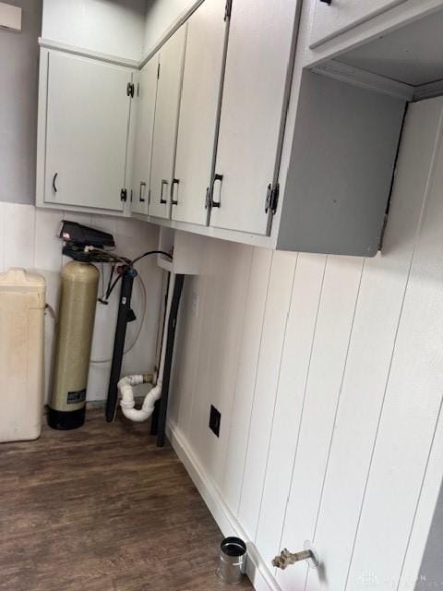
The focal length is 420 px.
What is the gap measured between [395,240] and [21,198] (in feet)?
6.99

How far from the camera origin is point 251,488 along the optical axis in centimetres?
174

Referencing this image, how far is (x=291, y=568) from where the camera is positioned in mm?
1467

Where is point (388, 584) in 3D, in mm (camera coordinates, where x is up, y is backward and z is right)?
(-749, -1091, 432)

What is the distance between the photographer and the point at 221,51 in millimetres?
1372

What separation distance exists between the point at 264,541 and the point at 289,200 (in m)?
1.33

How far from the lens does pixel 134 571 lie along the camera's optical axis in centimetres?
162

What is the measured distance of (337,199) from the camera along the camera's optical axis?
107cm

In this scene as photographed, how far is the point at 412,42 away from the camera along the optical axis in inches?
32.1

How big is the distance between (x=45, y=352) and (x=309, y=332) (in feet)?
6.26

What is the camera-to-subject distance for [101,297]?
9.01 feet

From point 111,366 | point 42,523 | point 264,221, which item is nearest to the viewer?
point 264,221

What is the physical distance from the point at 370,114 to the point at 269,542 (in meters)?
1.50

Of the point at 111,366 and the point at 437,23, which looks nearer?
the point at 437,23

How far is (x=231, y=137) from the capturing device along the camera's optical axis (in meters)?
1.29

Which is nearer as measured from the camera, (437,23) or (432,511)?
(437,23)

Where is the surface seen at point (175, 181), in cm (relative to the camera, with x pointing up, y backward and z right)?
(48, -175, -19)

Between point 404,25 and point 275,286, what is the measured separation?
0.99 metres

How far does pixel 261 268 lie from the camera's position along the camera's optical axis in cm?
172

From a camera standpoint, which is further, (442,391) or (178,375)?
(178,375)

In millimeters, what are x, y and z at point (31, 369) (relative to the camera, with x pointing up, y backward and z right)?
(-418, -2367, -1068)

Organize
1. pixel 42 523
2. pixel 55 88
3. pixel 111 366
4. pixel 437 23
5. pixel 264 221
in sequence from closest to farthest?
pixel 437 23 < pixel 264 221 < pixel 42 523 < pixel 55 88 < pixel 111 366

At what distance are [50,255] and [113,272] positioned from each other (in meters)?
0.40
